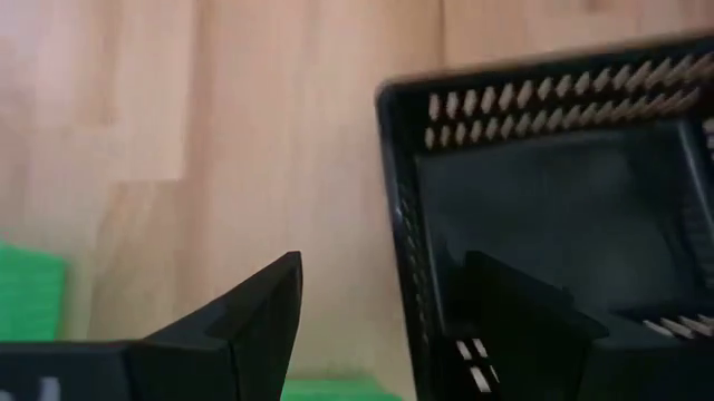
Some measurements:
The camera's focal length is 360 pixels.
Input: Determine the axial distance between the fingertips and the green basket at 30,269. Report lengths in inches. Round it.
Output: About 2 inches.
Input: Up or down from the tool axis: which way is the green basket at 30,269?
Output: It's down in the gripper's frame.
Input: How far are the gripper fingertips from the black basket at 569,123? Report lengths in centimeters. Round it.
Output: The gap is 12 centimeters.
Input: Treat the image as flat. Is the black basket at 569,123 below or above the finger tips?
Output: The black basket at 569,123 appears above the finger tips in the image.
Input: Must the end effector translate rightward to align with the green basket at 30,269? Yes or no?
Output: No
